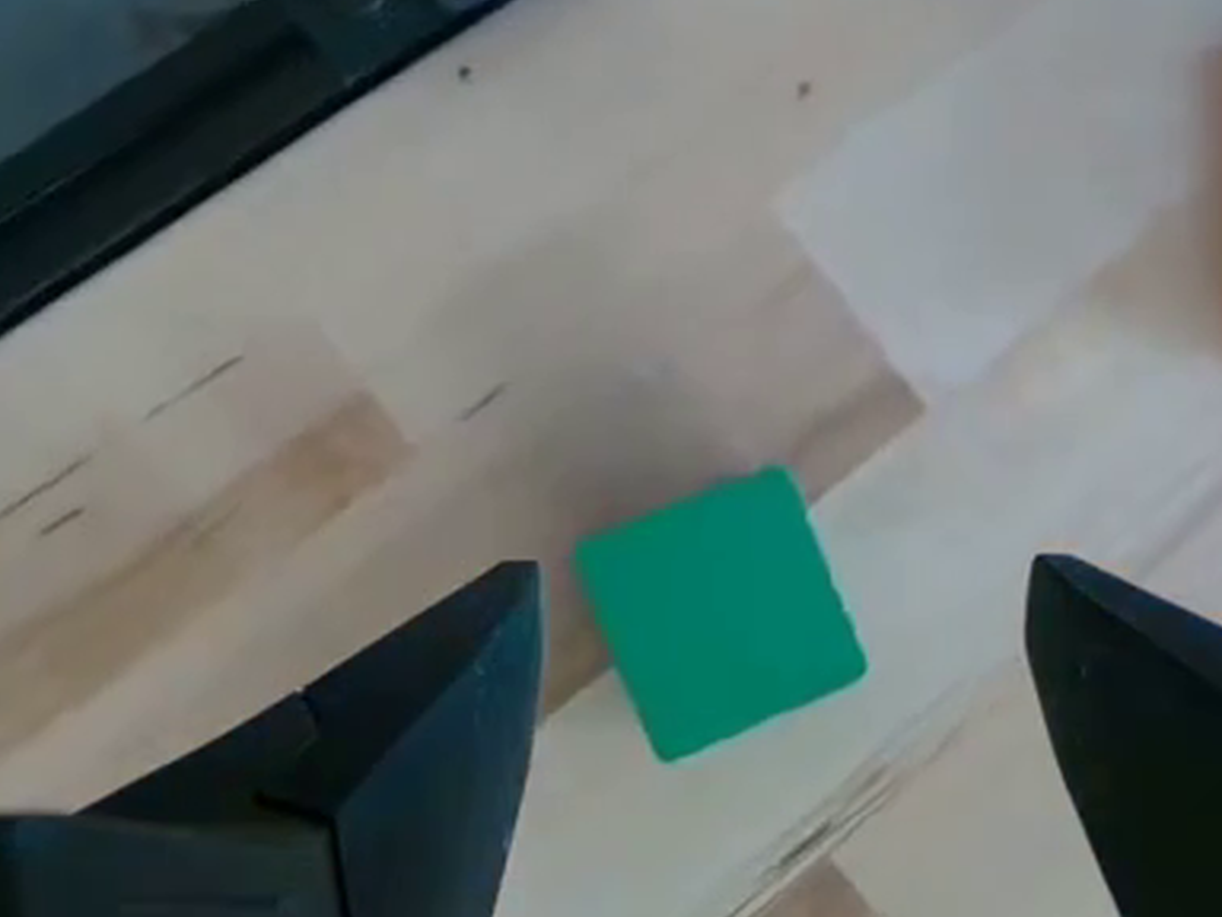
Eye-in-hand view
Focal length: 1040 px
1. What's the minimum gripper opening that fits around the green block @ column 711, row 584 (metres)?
Something like 0.029m.
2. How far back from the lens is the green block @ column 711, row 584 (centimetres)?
Estimated at 13.3cm.
